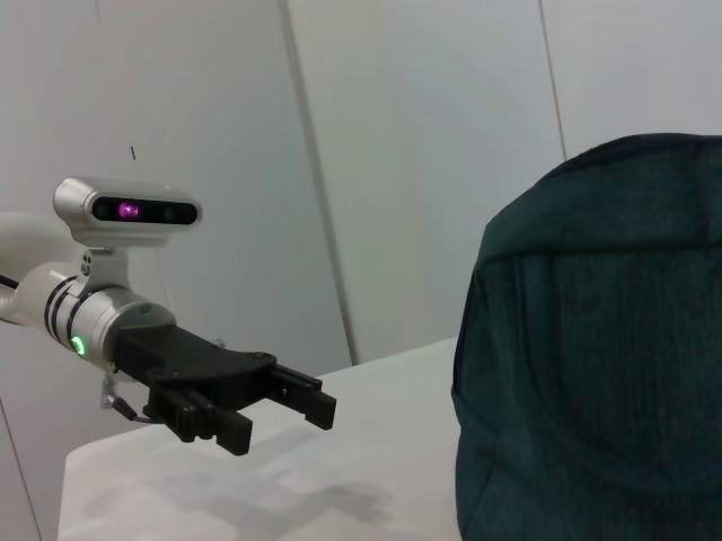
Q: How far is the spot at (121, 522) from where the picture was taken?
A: Approx. 50.9 centimeters.
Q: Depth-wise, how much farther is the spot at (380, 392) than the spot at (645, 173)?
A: Approx. 42.1 centimeters.
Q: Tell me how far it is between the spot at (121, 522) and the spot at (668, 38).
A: Approx. 59.7 centimeters.
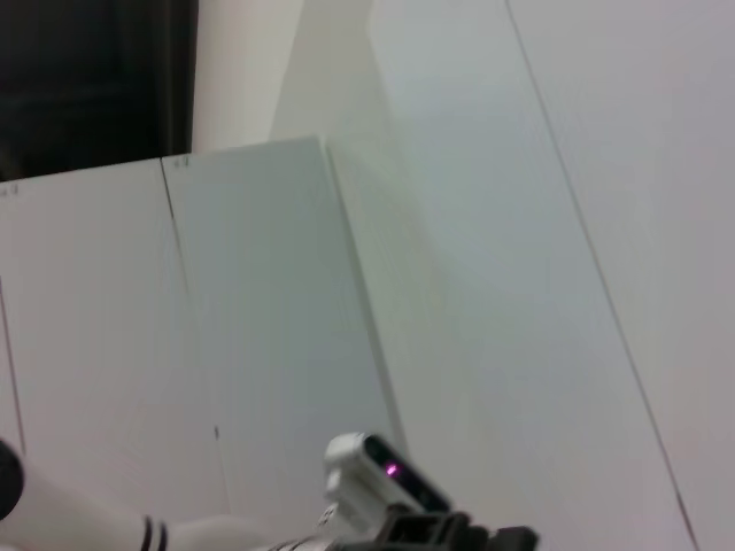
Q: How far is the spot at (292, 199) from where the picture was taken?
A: Approx. 159.3 centimeters.
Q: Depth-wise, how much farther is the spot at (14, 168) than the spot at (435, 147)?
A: Approx. 405.8 centimeters.
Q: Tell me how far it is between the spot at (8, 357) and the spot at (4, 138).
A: Approx. 420.1 centimeters.
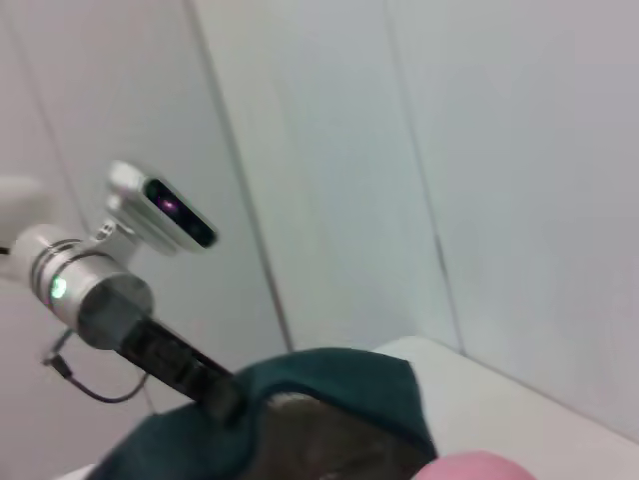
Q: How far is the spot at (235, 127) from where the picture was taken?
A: Approx. 127.5 centimeters.
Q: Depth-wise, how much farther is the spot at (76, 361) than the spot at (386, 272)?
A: Approx. 63.8 centimeters.
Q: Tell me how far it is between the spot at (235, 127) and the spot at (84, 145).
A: Approx. 36.1 centimeters.
